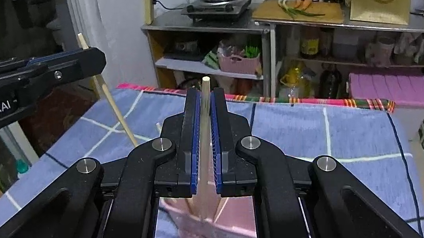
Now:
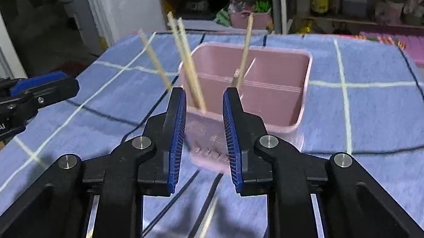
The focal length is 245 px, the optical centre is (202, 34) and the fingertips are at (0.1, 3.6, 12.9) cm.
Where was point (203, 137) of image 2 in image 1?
[192, 227]
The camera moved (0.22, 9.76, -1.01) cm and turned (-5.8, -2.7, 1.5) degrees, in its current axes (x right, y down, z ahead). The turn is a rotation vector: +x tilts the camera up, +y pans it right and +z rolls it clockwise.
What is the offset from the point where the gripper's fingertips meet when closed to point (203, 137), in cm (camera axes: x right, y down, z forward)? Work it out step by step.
Match in image 1: (192, 227)
Lens distortion: too large to triangulate
Depth ≈ 27.4 cm
Right of the camera ≈ 0.1 cm
Down from the camera ≈ 12.3 cm
From the fingertips = (right, down, depth) - fingertips = (0.1, 12.3, 27.4) - (0.1, 3.6, 12.9) = (0.0, 8.7, 14.5) cm
Between the fingers? no
